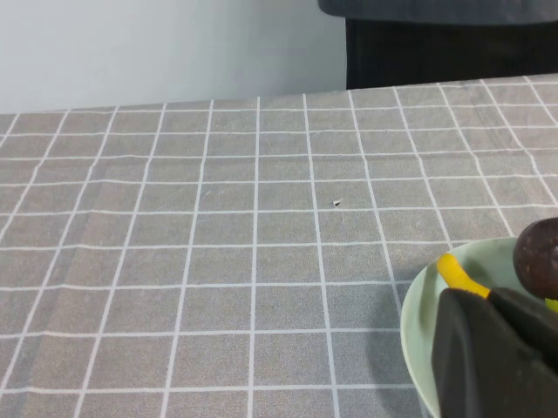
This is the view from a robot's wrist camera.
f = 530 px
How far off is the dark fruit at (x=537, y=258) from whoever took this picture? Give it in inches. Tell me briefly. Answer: It's roughly 12.7 in from the lens.
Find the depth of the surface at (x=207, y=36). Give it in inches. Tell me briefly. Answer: Its depth is about 26.0 in.
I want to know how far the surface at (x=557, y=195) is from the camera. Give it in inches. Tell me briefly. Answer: 17.1 in, roughly.
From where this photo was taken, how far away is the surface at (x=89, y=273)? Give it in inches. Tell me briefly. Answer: Its depth is about 14.6 in.
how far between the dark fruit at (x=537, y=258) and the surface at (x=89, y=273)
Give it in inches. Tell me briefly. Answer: It comes to 11.5 in.
